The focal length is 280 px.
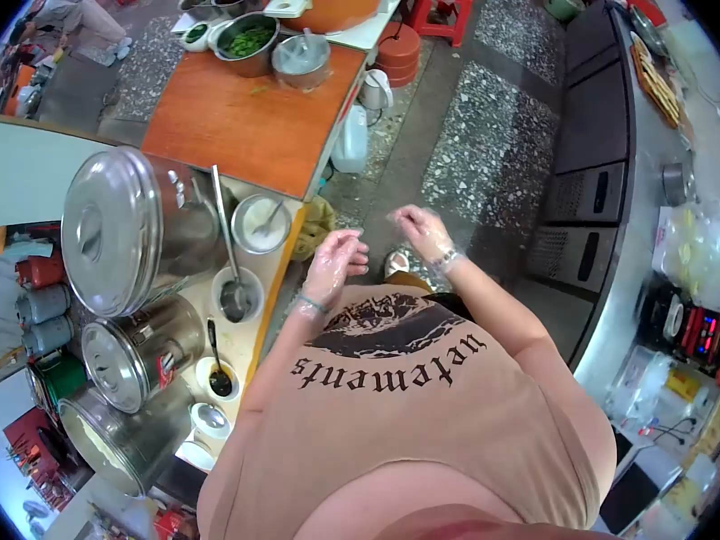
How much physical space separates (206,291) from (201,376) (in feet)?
1.008

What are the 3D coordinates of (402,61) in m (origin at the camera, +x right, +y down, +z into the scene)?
(0.233, -1.108, 1.150)

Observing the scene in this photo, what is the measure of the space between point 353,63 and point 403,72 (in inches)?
32.49

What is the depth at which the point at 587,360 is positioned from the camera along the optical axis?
0.682 metres

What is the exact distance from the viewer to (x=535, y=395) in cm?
19.0

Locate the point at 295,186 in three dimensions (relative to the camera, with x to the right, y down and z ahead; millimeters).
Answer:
(-155, -201, 636)

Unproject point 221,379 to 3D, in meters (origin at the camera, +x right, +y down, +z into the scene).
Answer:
(-0.479, 0.381, 0.823)

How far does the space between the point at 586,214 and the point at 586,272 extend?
26.9 cm

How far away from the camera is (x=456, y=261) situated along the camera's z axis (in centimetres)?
41.6

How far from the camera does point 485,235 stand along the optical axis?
4.612ft

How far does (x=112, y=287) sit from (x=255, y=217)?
45.8cm

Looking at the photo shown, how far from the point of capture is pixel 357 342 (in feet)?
0.949

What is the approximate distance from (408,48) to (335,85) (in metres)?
0.903

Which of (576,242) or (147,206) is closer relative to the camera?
(147,206)

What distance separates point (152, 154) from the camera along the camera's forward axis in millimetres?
580

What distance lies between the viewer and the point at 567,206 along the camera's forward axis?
1.015 m

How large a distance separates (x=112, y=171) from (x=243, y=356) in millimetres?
693

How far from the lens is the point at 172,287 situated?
55.2 centimetres

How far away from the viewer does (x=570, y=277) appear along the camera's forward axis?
0.874 m
